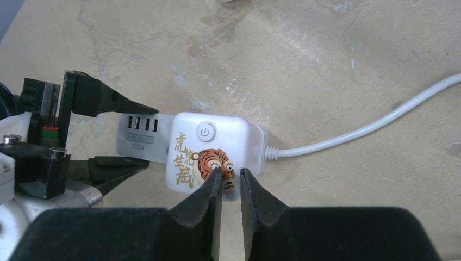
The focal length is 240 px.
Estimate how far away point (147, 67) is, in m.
0.282
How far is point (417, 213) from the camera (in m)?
0.198
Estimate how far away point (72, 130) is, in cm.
31.1
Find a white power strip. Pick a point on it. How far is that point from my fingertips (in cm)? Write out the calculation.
Where the fingertips would meet: pixel (231, 175), depth ~ 14.8 cm
White power strip: pixel (144, 130), depth ~ 23.9 cm
Forward = object depth - fingertip depth = 23.9 - 14.8 = 9.1 cm
Right of the fingertips ~ -8.9 cm
Down from the fingertips ~ -3.0 cm
Distance = sqrt(forward**2 + right**2 + down**2) = sqrt(9.1**2 + (-8.9)**2 + (-3.0)**2) = 13.1 cm
